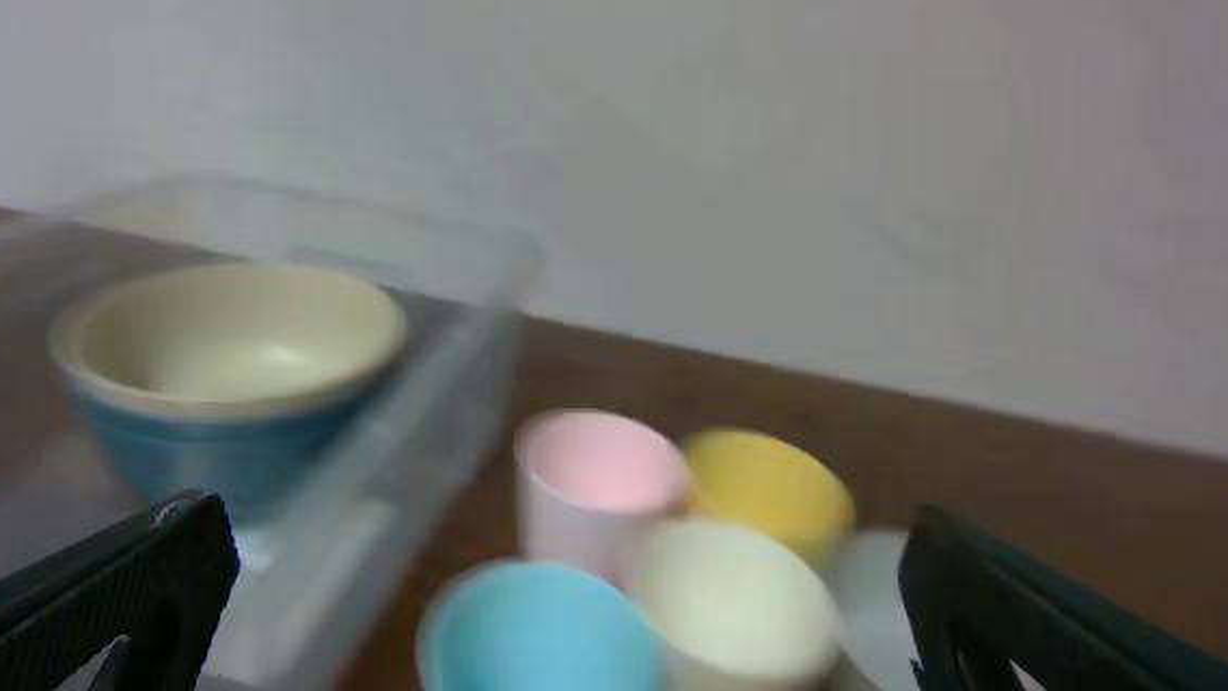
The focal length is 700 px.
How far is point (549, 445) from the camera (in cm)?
35.4
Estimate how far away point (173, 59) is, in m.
0.639
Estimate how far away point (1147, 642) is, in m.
0.059
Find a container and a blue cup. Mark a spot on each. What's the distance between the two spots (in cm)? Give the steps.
Container: pixel (424, 378), depth ≈ 28.1 cm
Blue cup: pixel (531, 627), depth ≈ 27.2 cm
Offset in the image plane ≈ 10.5 cm
Depth offset = 28.1 − 27.2 = 0.9 cm
Total distance = √(offset in the image plane² + depth offset²) = √(10.5² + 0.9²) = 10.5 cm
